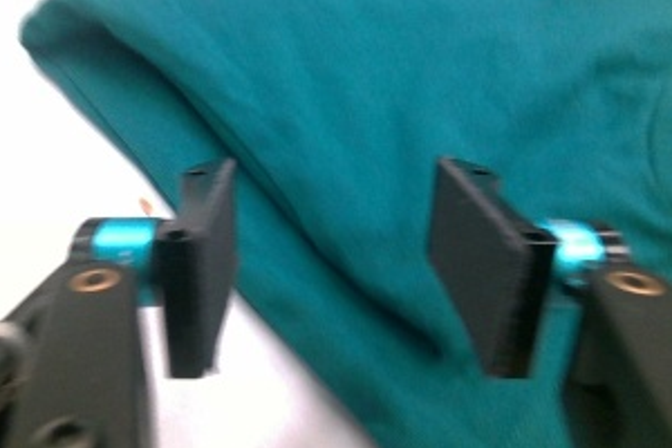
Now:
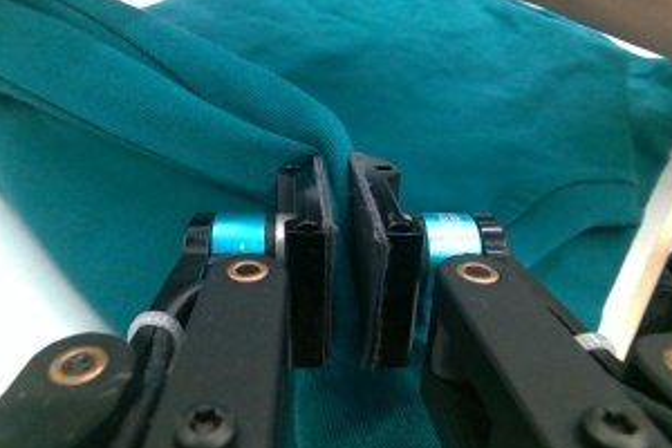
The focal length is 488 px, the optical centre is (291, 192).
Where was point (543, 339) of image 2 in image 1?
on the gripper
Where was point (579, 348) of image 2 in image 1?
on the gripper
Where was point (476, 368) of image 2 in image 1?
on the gripper
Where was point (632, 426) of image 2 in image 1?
on the gripper
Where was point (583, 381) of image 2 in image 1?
on the gripper
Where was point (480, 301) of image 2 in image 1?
on the gripper
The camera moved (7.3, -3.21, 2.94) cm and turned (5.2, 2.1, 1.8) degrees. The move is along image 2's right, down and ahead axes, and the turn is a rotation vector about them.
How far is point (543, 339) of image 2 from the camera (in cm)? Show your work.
Same point in image 1: it moves with the camera, so can't triangulate
Depth: about 5.9 cm
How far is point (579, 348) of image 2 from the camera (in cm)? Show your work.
Same point in image 1: it moves with the camera, so can't triangulate
Depth: about 5.8 cm
